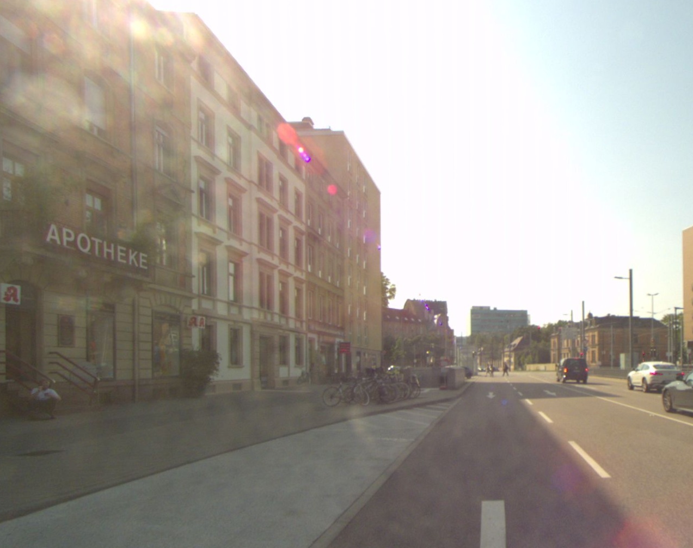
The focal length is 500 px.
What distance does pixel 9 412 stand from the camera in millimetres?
16310

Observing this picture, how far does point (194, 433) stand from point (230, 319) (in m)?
15.3

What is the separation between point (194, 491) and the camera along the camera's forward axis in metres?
6.80

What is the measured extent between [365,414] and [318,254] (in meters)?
27.2

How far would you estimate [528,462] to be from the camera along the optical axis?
23.9 feet

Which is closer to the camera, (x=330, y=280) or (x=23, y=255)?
(x=23, y=255)

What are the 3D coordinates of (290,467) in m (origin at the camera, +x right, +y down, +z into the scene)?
(-0.83, 3.03, 7.89)

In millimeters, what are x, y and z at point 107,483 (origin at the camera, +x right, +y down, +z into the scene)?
(-3057, 2817, 7240)

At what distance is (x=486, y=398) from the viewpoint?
23.0 metres

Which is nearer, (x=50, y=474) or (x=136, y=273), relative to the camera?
(x=50, y=474)

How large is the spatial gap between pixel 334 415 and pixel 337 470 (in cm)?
718

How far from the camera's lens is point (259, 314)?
3041cm

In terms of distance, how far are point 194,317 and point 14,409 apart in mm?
9315

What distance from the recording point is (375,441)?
10.3 metres

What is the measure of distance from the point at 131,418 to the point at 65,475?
8.32 meters

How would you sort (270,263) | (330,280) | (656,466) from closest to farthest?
(656,466) < (270,263) < (330,280)

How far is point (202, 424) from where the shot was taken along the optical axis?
46.3 feet

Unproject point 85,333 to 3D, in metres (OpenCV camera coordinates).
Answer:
(-8.09, 2.13, 18.86)

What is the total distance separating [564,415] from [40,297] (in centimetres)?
1590

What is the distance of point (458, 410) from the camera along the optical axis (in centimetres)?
1666

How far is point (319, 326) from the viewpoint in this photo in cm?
4013

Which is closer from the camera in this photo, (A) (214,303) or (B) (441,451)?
(B) (441,451)

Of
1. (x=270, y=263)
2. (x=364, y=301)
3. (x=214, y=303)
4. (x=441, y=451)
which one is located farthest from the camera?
(x=364, y=301)
